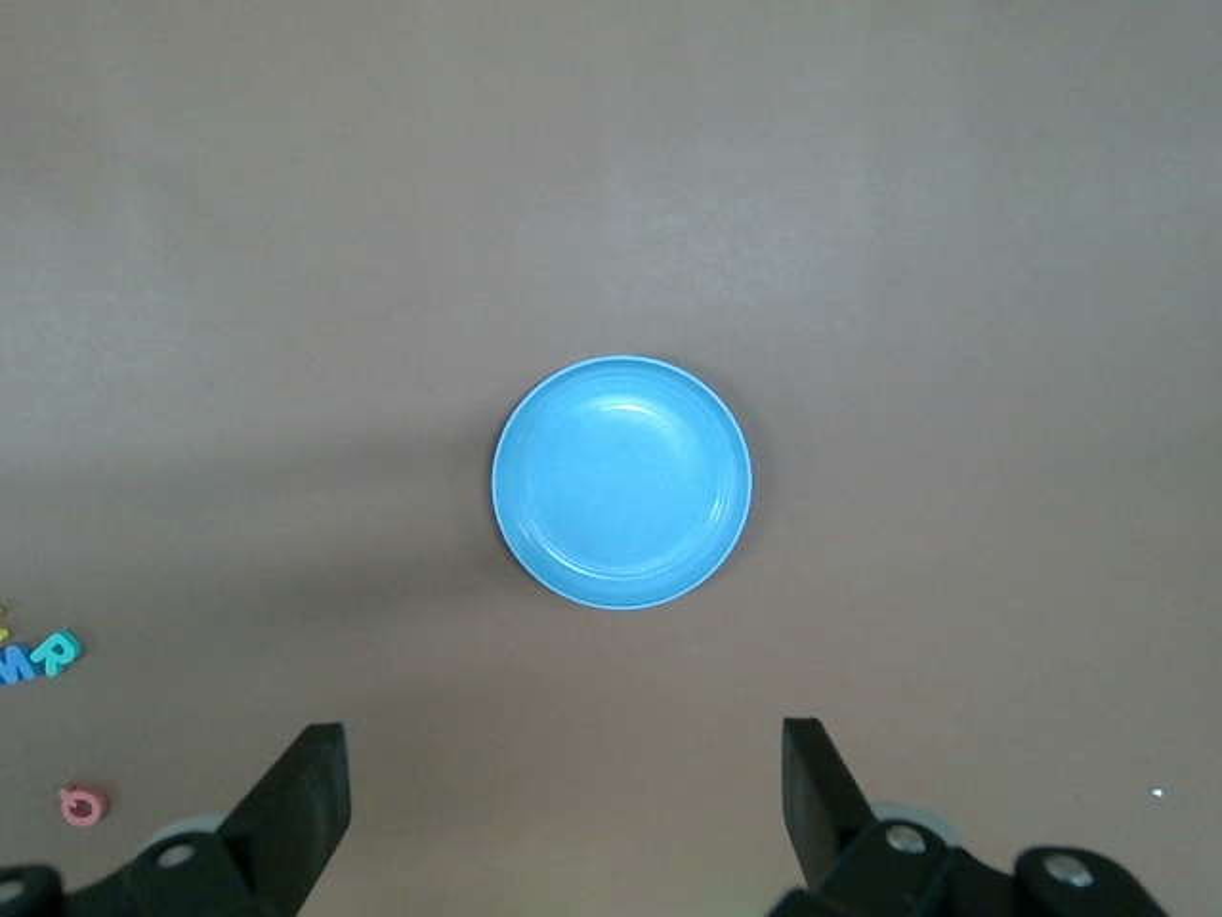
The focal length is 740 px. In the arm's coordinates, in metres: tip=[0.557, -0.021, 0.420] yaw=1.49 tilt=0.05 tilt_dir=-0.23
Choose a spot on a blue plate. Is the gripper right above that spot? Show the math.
Blue plate: at (621, 467)
Spot straight below the gripper: (600, 449)
Error right in the picture ≈ 0.016 m
Error up in the picture ≈ -0.014 m
Picture right, in the arm's axes = (cos(yaw), sin(yaw)) = (cos(1.49), sin(1.49)) = (0.081, 0.997)
Picture up, in the arm's axes = (-sin(yaw), cos(yaw)) = (-0.997, 0.081)
Move = error right · picture right + error up · picture up = 0.016 · (0.081, 0.997) + (-0.014) · (-0.997, 0.081) = (0.015, 0.015) m
Goal = tip + move = (0.557, -0.021) + (0.015, 0.015) = (0.572, -0.006) m
Distance to move = √(0.015² + 0.015²) = 0.021 m
Lined up (within 0.02 m)? 0.021 ≥ 0.02, so no
